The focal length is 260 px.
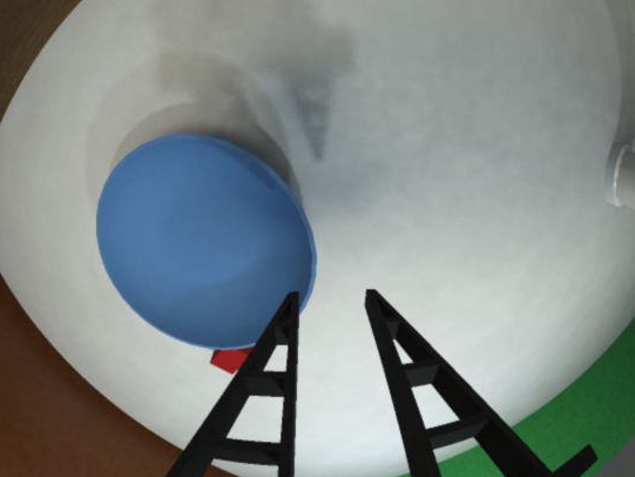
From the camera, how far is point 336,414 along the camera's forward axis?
31.6 centimetres

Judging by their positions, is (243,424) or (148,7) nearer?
(148,7)

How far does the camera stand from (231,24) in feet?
0.424

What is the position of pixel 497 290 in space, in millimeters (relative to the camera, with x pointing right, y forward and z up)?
(200, 239, -58)

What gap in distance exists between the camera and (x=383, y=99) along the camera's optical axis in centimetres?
15.9

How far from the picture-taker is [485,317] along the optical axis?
0.255 meters

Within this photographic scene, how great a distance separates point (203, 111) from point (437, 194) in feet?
0.610

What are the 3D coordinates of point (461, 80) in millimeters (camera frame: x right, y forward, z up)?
(113, 153, 120)

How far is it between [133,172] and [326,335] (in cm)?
21.9

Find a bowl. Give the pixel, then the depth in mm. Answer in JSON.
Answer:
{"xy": [203, 240], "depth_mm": 191}

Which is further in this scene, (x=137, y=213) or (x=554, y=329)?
(x=554, y=329)

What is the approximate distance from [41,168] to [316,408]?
44.3 cm

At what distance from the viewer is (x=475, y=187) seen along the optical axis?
0.620ft

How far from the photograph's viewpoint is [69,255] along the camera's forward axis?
0.192 meters

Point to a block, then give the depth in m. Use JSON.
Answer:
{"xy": [229, 358], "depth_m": 0.230}

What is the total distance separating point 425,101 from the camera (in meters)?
0.160

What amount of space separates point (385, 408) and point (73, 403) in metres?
0.596

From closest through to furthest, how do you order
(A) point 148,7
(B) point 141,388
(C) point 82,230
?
(A) point 148,7, (C) point 82,230, (B) point 141,388

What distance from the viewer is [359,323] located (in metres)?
0.239
